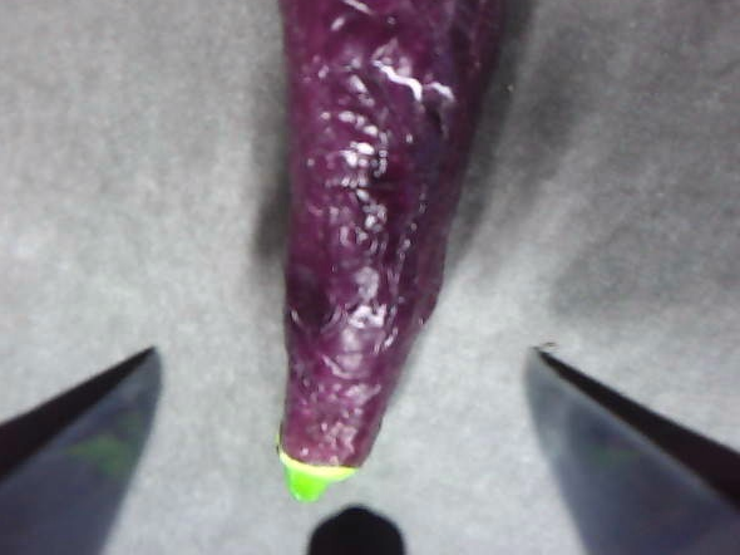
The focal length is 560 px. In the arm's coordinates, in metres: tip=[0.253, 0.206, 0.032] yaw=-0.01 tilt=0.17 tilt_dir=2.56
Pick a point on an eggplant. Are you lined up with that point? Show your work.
Eggplant: at (390, 33)
Spot straight below the gripper: (348, 361)
Offset right in the image ≈ 0.009 m
Offset up in the image ≈ 0.071 m
Image right, in the arm's axes = (cos(yaw), sin(yaw)) = (cos(-0.01), sin(-0.01)) = (1.000, -0.010)
Image up, in the arm's axes = (-sin(yaw), cos(yaw)) = (0.010, 1.000)
Move = offset right × image right + offset up × image up = 0.009 × (1.000, -0.010) + 0.071 × (0.010, 1.000) = (0.010, 0.071) m
Target = tip + move = (0.253, 0.206) + (0.010, 0.071) = (0.263, 0.277) m
Length of the move = √(0.010² + 0.071²) = 0.072 m
Lined up (within 0.02 m)? 0.072 ≥ 0.02, so no
